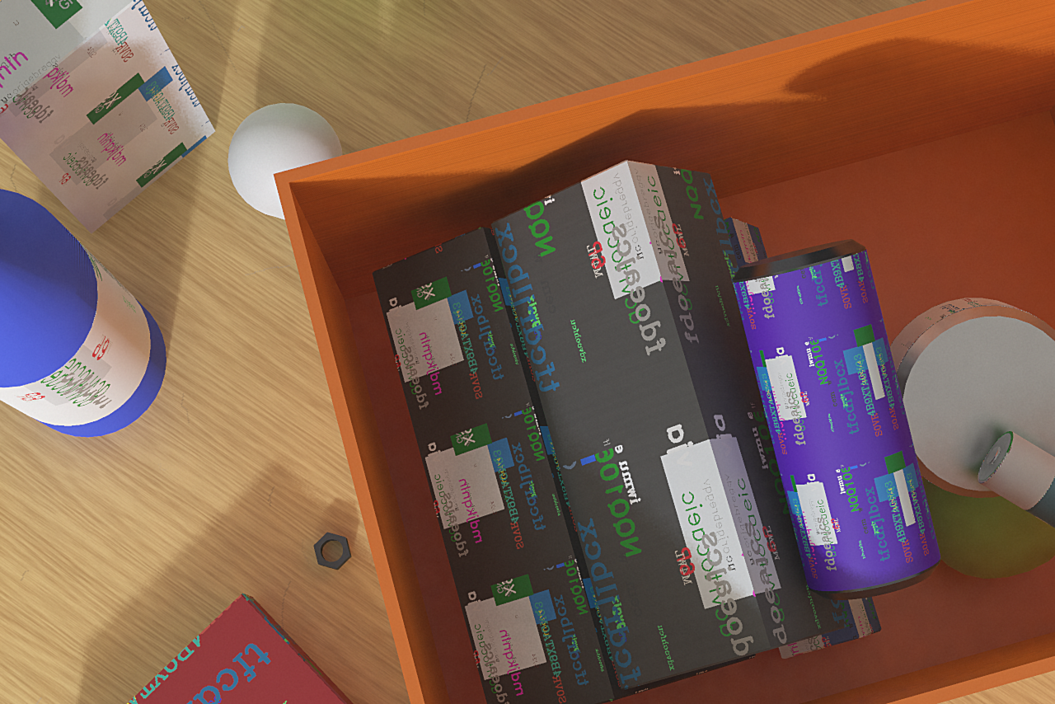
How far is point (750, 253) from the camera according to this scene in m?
0.900

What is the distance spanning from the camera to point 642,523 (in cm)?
74.4

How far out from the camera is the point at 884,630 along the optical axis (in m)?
0.909

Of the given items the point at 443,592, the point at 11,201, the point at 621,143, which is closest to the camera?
the point at 11,201

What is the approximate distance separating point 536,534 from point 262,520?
21.0cm

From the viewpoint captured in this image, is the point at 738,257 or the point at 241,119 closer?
the point at 738,257

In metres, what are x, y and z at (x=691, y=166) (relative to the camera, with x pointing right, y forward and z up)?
(0.076, 0.869, 0.086)

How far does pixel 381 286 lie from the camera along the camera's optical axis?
79.9cm

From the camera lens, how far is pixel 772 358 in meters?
0.720

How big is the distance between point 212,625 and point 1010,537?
37.0 cm

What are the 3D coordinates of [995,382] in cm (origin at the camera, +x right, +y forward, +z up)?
(20.2, 81.2, -1.3)

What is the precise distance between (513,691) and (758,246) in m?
0.271

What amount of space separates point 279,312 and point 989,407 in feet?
1.151

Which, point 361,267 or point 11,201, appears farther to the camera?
point 361,267

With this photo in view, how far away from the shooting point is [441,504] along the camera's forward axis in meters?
0.782

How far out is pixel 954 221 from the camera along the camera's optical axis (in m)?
0.946

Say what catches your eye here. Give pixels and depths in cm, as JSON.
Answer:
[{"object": "nut", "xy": [323, 542], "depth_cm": 91.2}, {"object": "battery", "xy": [1021, 476], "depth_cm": 79.1}]

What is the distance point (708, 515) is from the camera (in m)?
0.727
